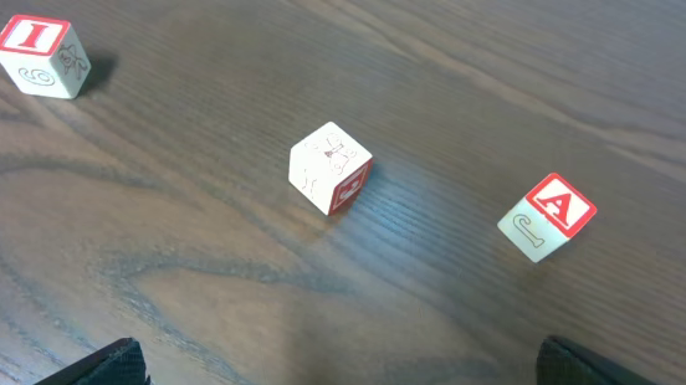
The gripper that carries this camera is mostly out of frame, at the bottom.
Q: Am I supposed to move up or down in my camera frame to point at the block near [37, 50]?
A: The gripper should go up.
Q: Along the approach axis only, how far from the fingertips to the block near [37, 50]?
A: Still 15 cm.
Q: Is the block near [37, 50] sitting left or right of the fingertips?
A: Left.
